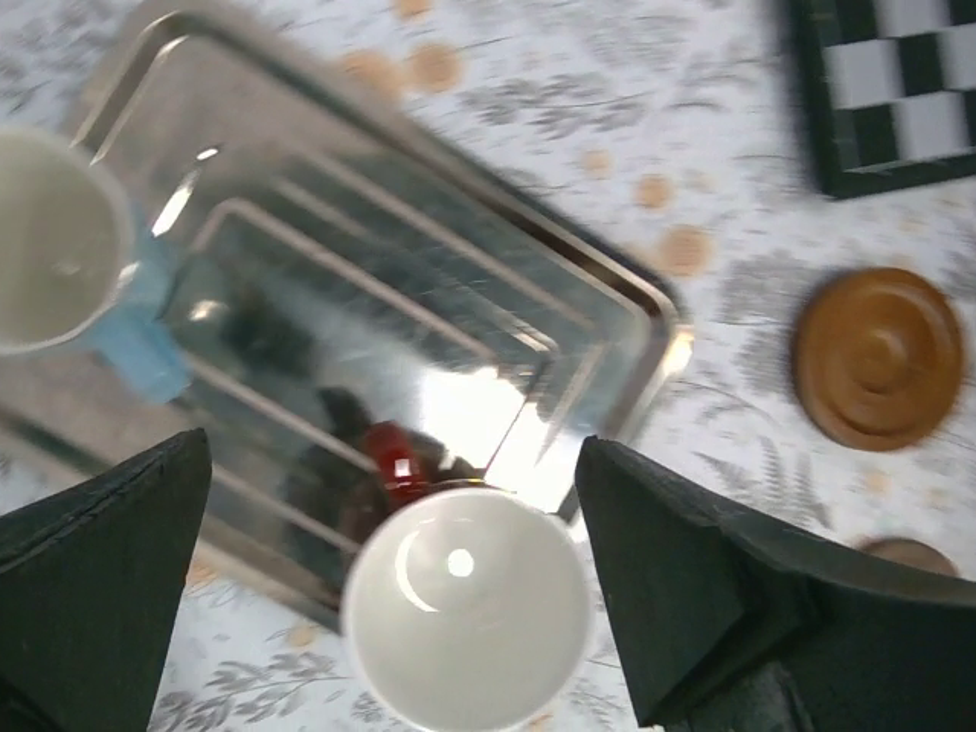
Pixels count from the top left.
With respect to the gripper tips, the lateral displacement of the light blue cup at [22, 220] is 15.2 cm to the left.
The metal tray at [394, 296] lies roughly 21.9 cm from the fingertips.
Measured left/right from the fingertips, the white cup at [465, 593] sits 3.4 cm to the right.
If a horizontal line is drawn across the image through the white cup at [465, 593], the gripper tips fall above it.
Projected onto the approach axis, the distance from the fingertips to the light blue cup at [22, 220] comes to 13.3 cm.
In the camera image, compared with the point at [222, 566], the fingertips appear higher.
